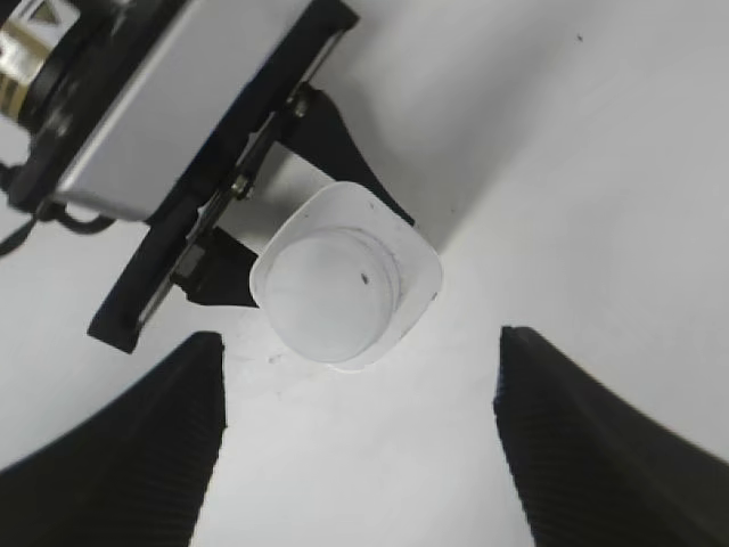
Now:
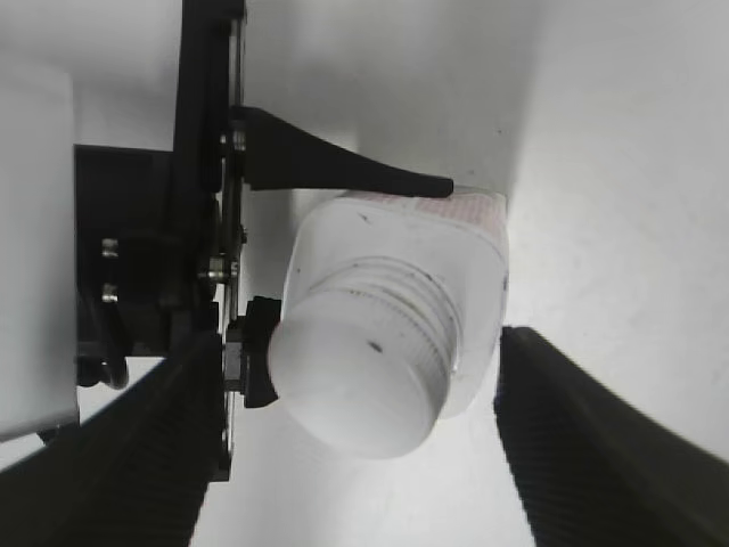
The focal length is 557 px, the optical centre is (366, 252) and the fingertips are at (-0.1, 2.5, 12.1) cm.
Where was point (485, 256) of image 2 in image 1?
[433, 271]
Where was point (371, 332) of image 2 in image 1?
[366, 269]
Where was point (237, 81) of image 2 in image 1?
[316, 67]
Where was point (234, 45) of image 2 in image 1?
[330, 42]
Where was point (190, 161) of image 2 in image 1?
[261, 100]
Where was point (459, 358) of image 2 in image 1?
[390, 324]
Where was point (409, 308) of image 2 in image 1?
[386, 271]
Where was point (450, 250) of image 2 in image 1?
[414, 255]
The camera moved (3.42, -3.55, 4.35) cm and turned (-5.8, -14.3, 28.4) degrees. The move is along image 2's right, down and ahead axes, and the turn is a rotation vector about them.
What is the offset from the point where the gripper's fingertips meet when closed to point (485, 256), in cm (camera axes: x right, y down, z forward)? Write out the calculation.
Same point in image 1: (433, 271)
Lens distortion: small
With the camera's turn undone = (433, 271) rotated by (5.8, 14.3, -28.4) degrees = (563, 144)
Shift in y = 144 - 256 = -112 px
Pixels from centre = 144 - 252 = -108 px
Depth = (focal length × move down - pixels from centre × move ahead) / shift = (557 × (-3.55) - (-108) × 4.35) / (-112) = (-1977.35 - (-469.8)) / (-112) = -1507.55 / (-112) = 13.5 cm
Right of the camera = (x - centre x) × depth / focal length = (485 - 366) × 13.5 / 557 = 2.9 cm
Down from the camera = (y - centre y) × depth / focal length = (256 - 252) × 13.5 / 557 = 0.1 cm
From the fingertips = (right, down, depth) - fingertips = (2.9, 0.1, 13.5) - (-0.1, 2.5, 12.1) = (3.0, -2.4, 1.4) cm
Between the fingers? no
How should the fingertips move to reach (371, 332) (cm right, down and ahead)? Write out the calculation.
Same point in image 1: (366, 269)
Lens distortion: small
With the camera's turn undone = (366, 269) rotated by (5.8, 14.3, -28.4) degrees = (497, 177)
Shift in y = 177 - 332 = -155 px
Pixels from centre = 177 - 252 = -75 px
Depth = (focal length × move down - pixels from centre × move ahead) / shift = (557 × (-3.55) - (-75) × 4.35) / (-155) = (-1977.35 - (-326.25)) / (-155) = -1651.1 / (-155) = 10.7 cm
Right of the camera = (x - centre x) × depth / focal length = (371 - 366) × 10.7 / 557 = 0.1 cm
Down from the camera = (y - centre y) × depth / focal length = (332 - 252) × 10.7 / 557 = 1.5 cm
From the fingertips = (right, down, depth) - fingertips = (0.1, 1.5, 10.7) - (-0.1, 2.5, 12.1) = (0.2, -1.0, -1.4) cm
Between the fingers? maybe
